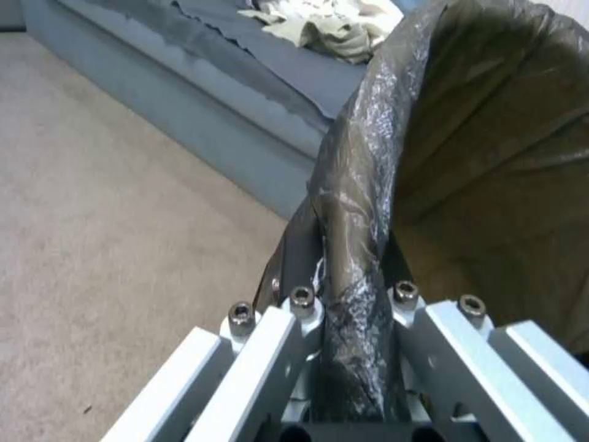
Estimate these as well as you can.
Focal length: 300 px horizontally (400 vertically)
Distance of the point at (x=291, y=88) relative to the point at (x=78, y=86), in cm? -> 87.0 cm
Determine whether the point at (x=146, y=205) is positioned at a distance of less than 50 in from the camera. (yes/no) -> yes
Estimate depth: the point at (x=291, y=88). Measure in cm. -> 67.9 cm
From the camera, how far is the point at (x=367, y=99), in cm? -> 13.5 cm
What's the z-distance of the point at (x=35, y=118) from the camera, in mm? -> 881 mm
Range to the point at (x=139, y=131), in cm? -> 96.8 cm
